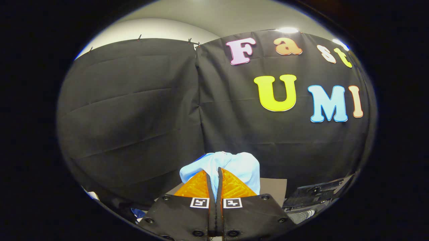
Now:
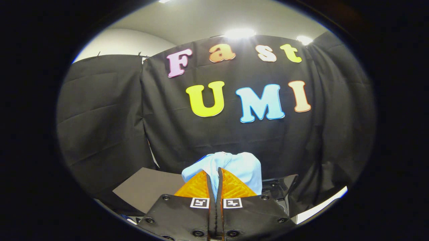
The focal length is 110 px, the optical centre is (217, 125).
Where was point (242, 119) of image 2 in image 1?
[312, 119]
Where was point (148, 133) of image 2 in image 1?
[204, 124]
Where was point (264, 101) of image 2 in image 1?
[333, 102]
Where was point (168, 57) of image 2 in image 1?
[228, 44]
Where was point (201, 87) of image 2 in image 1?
[272, 78]
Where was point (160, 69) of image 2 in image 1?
[219, 55]
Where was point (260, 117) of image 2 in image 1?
[329, 118]
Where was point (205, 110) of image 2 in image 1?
[276, 104]
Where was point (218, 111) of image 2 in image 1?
[290, 107]
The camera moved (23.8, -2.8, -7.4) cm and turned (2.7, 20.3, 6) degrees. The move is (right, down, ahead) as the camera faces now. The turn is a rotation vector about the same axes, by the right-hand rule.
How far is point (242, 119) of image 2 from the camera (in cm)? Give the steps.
In image 1: (312, 119)
Lens distortion: too large to triangulate
Estimated depth ≈ 84.7 cm
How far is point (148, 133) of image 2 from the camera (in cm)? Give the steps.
In image 1: (204, 124)
Lens distortion: too large to triangulate
Estimated depth ≈ 86.7 cm
